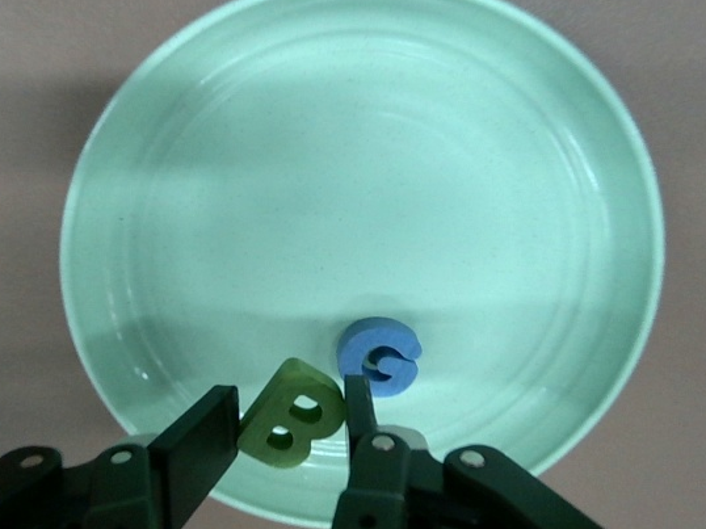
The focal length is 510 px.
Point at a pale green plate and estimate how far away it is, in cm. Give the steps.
Pixel: (160, 164)
Edges: (72, 185), (663, 243)
Span in the image = sqrt((663 - 72)^2 + (243 - 185)^2) = 594 px
Actual span ≈ 18.6 cm
Depth = focal length * actual span / span in the image = 510 * 18.6 / 594 = 16.0 cm
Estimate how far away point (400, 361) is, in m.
0.190
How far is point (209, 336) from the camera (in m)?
0.194
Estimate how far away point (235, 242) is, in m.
0.184
